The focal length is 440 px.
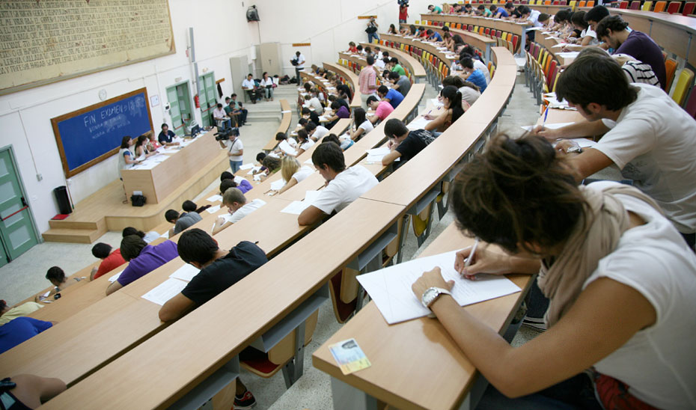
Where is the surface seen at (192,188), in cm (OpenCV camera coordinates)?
(-365, -40, 1025)

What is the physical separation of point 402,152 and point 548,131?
1.45 metres

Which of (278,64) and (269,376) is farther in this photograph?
(278,64)

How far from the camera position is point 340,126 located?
351 inches

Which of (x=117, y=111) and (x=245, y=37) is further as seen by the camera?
(x=245, y=37)

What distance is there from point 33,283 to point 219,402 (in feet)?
22.7

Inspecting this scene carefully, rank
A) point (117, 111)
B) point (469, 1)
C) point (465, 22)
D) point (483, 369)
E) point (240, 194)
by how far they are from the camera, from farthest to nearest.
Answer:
point (469, 1) → point (465, 22) → point (117, 111) → point (240, 194) → point (483, 369)

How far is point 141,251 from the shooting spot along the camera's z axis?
427cm

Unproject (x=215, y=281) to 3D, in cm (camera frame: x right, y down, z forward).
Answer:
(-68, 39, 223)

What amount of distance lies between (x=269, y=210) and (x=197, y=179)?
7.86 m

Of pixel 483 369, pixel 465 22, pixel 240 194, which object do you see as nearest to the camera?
pixel 483 369

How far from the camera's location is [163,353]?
1646 millimetres

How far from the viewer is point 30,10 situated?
308 inches

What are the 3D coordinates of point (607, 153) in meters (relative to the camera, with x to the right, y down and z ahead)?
(1.07, -0.21, 1.79)

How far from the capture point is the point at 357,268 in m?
2.32

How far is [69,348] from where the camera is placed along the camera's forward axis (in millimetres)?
2121

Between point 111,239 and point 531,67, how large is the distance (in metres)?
8.41

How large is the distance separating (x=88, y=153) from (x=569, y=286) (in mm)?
10463

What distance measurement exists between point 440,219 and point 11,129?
771 centimetres

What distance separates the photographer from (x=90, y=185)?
952 cm

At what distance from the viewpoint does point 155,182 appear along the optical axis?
887 centimetres

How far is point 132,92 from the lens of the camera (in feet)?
35.4
